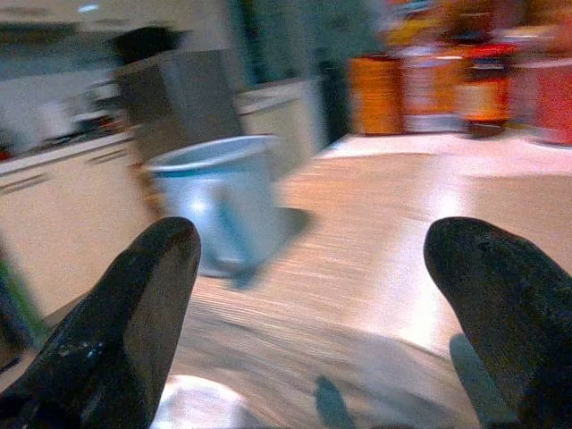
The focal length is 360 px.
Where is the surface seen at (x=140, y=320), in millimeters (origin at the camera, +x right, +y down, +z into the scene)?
(-26, 19, 65)

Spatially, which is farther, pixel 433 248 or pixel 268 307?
pixel 268 307

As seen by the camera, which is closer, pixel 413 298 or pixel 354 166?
pixel 413 298

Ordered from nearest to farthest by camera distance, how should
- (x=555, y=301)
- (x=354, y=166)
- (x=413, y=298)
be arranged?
1. (x=555, y=301)
2. (x=413, y=298)
3. (x=354, y=166)

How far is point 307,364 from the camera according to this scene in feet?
0.636

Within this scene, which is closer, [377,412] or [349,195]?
[377,412]

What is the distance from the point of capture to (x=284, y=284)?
220 millimetres

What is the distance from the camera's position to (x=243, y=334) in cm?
21.1

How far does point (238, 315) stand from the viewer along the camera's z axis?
210 millimetres

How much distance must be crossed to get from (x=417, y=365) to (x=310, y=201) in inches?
8.24

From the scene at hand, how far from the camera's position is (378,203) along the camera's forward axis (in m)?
0.314

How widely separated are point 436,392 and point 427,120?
450 mm

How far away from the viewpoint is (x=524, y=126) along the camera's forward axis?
408 mm

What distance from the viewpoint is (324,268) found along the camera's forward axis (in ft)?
0.746

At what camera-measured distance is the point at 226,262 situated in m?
0.242

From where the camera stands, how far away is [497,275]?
72 mm

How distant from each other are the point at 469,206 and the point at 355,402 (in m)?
0.167

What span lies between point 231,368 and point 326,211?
0.150 metres

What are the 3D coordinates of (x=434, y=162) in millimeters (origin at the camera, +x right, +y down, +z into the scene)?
(164, -55, 398)

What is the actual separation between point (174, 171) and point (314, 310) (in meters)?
0.116

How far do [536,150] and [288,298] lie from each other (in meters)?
0.330

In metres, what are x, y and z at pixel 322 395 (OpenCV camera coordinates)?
(0.020, 0.100, 0.198)

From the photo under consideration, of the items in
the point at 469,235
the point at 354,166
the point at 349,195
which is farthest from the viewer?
the point at 354,166
